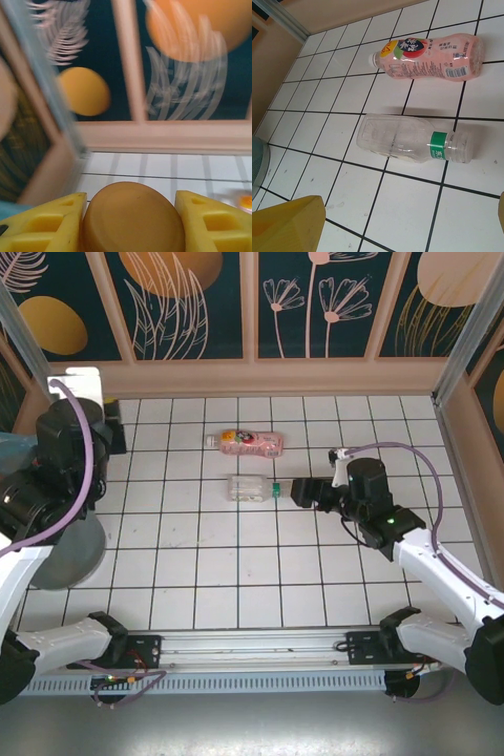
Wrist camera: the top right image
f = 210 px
Question: Determine whether the pink bottle at pixel column 432, row 57 is positioned to the right of the gripper in the frame. True or false?
Answer: True.

Question: Along the line the hand is pointing, how far ahead of the fingertips does the pink bottle at pixel column 432, row 57 lie, in metres?
Answer: 0.261

